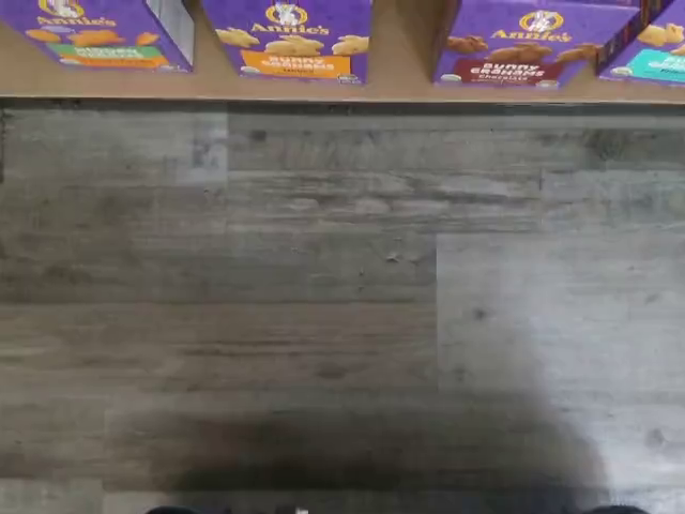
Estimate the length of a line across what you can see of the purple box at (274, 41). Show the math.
Actual size: about 13.6 cm
Edge pixels: (221, 41), (369, 41)
Size in pixels = 369 - 221 = 148 px
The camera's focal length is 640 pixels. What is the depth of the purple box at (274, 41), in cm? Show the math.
Distance = focal length * actual size / size in pixels = 640 * 13.6 / 148 = 58.8 cm
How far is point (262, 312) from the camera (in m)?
0.756
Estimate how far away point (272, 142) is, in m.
0.765
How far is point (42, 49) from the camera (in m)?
0.630
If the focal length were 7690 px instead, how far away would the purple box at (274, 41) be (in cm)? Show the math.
Distance = focal length * actual size / size in pixels = 7690 * 13.6 / 148 = 706.6 cm
